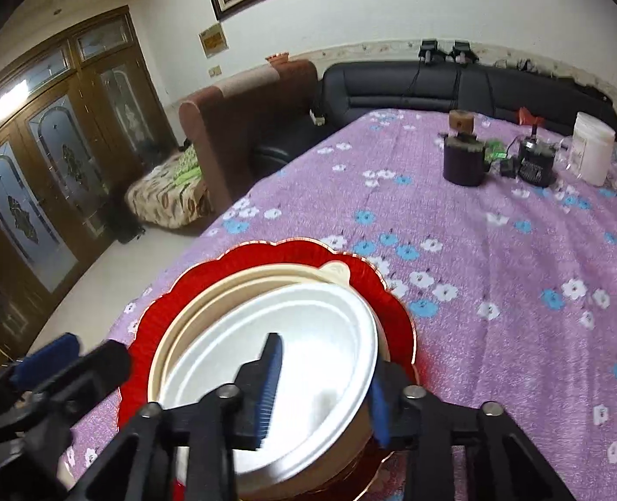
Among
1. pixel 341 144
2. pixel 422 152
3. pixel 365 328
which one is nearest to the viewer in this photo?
pixel 365 328

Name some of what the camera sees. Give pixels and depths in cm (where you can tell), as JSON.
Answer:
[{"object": "beige bowl", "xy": [244, 282], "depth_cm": 18.2}, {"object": "white jar", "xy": [591, 149]}, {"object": "red scalloped plate", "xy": [191, 279], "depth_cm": 20.7}, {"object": "dark cup", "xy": [463, 157], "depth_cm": 27.4}, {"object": "white bowl", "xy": [304, 340], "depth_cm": 14.0}, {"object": "purple flowered cloth", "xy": [496, 253], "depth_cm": 20.5}]

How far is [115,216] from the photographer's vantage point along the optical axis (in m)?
2.131

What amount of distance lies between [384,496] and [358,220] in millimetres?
253

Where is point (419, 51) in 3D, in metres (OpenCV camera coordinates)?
(0.599, -1.129, 1.085)

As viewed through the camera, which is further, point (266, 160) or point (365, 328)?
point (266, 160)

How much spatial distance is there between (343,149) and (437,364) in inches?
14.71

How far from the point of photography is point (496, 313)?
0.164m

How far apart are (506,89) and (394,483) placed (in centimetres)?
149.8

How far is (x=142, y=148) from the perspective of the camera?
2484 mm

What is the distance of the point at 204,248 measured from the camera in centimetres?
29.9

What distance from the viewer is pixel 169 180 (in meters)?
1.816

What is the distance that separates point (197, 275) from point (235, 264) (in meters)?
0.035

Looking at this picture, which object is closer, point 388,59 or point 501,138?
point 501,138

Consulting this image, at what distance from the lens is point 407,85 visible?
1.125m

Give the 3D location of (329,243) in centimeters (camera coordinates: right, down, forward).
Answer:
(2.1, -0.7, 26.6)

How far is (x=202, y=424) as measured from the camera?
0.059 metres

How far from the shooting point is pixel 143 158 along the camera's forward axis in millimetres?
2529
